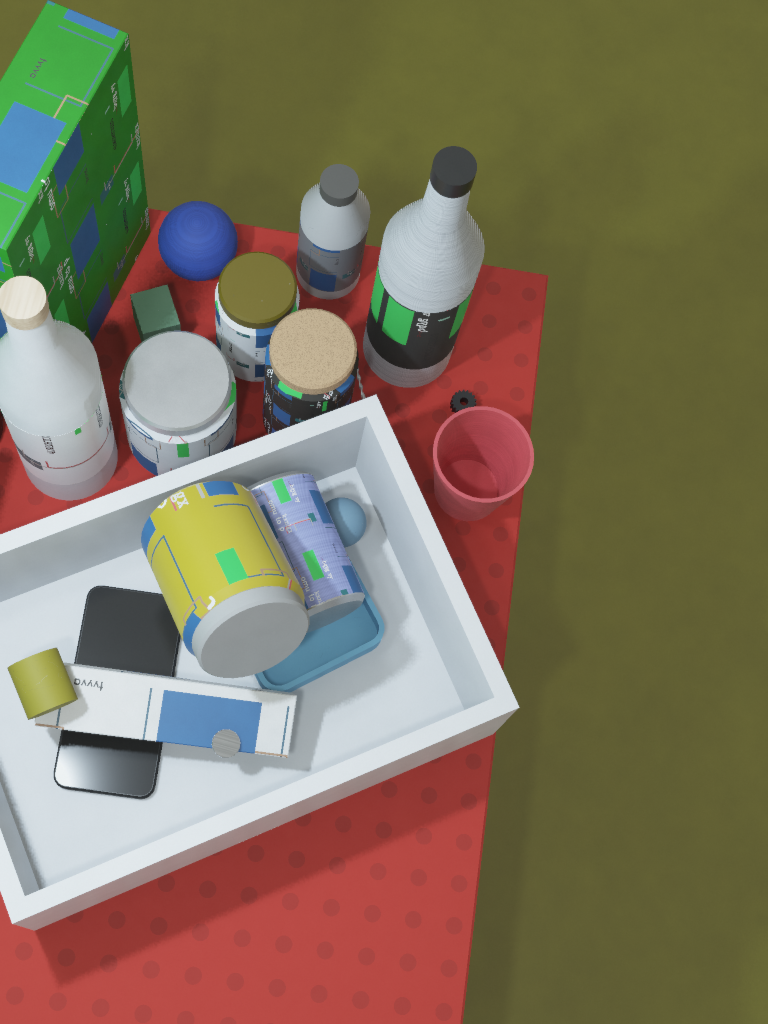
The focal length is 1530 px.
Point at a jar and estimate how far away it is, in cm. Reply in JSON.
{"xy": [252, 309], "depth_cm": 117.5}
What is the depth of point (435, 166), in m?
1.021
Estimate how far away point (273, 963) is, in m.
1.147
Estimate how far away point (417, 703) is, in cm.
121.4
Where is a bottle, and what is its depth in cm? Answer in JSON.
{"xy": [53, 396], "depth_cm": 105.0}
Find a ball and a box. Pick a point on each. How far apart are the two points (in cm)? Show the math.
Ball: pixel (197, 240), depth ≈ 125.0 cm
Box: pixel (174, 710), depth ≈ 113.5 cm
Difference across the image ≈ 37.0 cm
Depth difference = 125.0 - 113.5 = 11.5 cm
Distance = √(difference across the image² + depth difference²) = √(37.0² + 11.5²) = 38.7 cm
